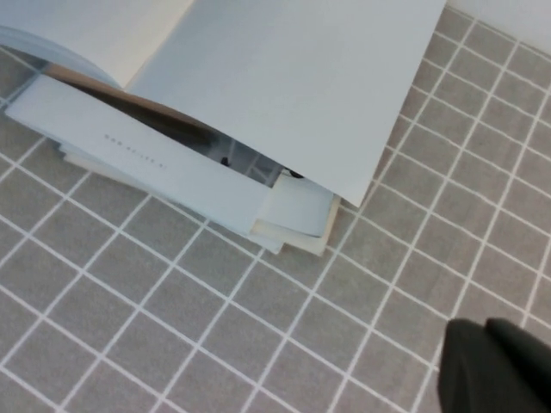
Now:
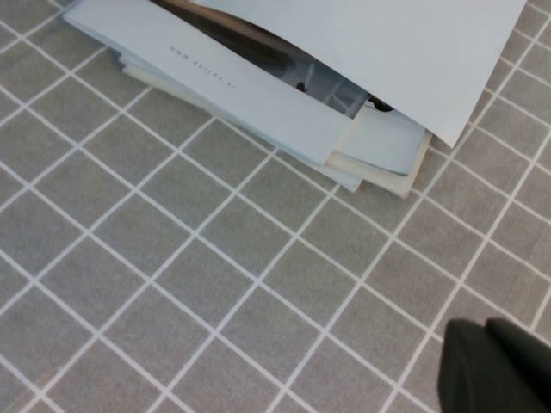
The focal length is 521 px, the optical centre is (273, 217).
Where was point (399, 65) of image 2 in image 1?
[310, 137]
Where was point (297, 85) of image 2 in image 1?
[221, 160]
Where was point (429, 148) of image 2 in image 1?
[340, 207]
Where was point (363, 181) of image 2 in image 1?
[284, 244]
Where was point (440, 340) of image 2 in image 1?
[356, 382]
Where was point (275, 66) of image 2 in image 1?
[201, 144]
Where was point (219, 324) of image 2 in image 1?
[164, 390]
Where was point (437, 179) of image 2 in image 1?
[349, 235]
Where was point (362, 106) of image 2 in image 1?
[279, 174]
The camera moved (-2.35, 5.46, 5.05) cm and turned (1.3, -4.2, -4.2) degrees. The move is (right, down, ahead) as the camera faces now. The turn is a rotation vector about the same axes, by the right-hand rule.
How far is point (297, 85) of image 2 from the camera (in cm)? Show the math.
Same point in image 1: (221, 160)
Lens distortion: small
With the camera's turn undone = (221, 160) rotated by (-1.3, 4.2, 4.2) degrees = (263, 170)
Shift in y = 170 − 85 = 85 px
Pixels from centre = 170 − 217 = -47 px
Depth = (focal length × move down − pixels from centre × move ahead) / shift = (521 × 5.46 − (-47) × 5.05) / 85 = (2844.66 − (-237.35)) / 85 = 3082.01 / 85 = 36.3 cm
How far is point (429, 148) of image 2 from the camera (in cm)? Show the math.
Same point in image 1: (340, 207)
Lens distortion: small
With the camera's turn undone = (340, 207) rotated by (-1.3, 4.2, 4.2) degrees = (379, 225)
Shift in y = 225 − 148 = 77 px
Pixels from centre = 225 − 217 = 8 px
Depth = (focal length × move down − pixels from centre × move ahead) / shift = (521 × 5.46 − 8 × 5.05) / 77 = (2844.66 − 40.4) / 77 = 2804.26 / 77 = 36.4 cm
